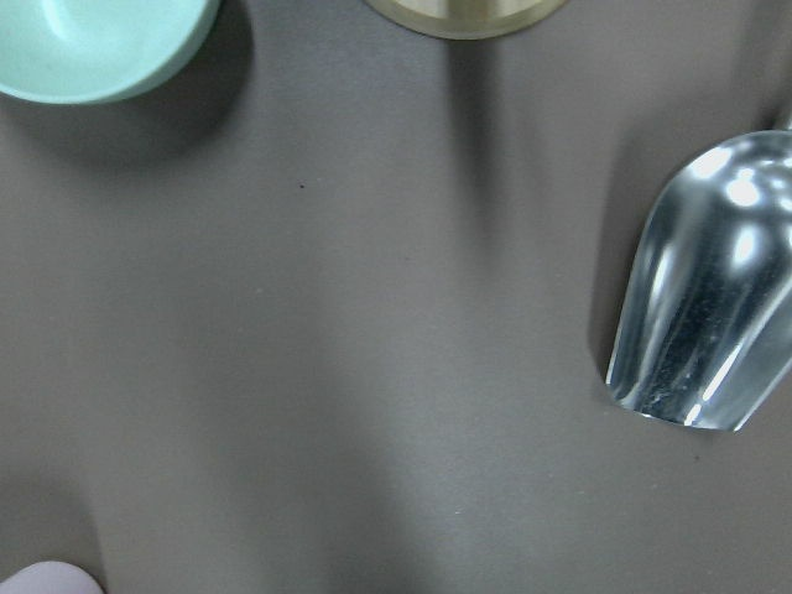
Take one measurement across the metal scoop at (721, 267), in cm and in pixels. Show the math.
True size ≈ 14.0 cm
Edges: (686, 424), (753, 132)
Apparent size = √((753 − 686)² + (424 − 132)²) = 300 px
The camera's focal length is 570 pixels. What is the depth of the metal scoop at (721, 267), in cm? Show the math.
Distance = focal length × true size ÷ apparent size = 570 × 14.0 ÷ 300 = 26.6 cm
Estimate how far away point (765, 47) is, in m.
0.28
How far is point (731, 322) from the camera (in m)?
0.27
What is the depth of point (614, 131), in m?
0.29
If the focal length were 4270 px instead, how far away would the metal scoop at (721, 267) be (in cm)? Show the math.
Distance = focal length × true size ÷ apparent size = 4270 × 14.0 ÷ 300 = 199.3 cm
